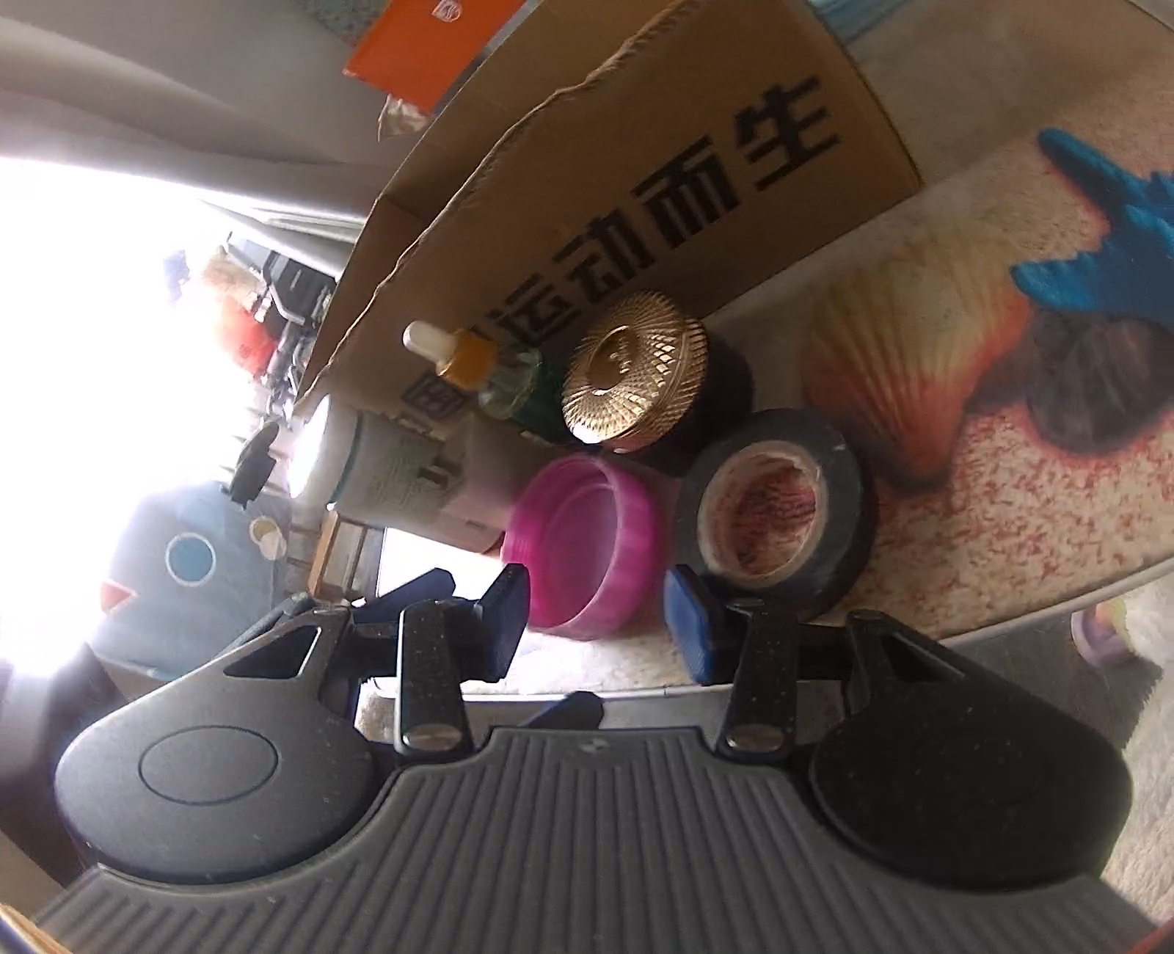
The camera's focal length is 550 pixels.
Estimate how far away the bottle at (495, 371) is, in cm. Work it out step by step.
Actual size: about 2.6 cm
Endpoints: (480, 407), (506, 348)
Apparent size = sqrt((506 - 480)^2 + (407 - 348)^2) = 64 px
Depth = focal length * actual size / apparent size = 550 * 2.6 / 64 = 22.3 cm
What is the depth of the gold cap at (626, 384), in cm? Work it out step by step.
Actual size: about 5.4 cm
Endpoints: (584, 442), (681, 313)
Apparent size = sqrt((681 - 584)^2 + (442 - 313)^2) = 161 px
Depth = focal length * actual size / apparent size = 550 * 5.4 / 161 = 18.4 cm
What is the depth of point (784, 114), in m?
0.140
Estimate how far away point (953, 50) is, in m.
0.160
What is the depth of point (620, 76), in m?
0.130
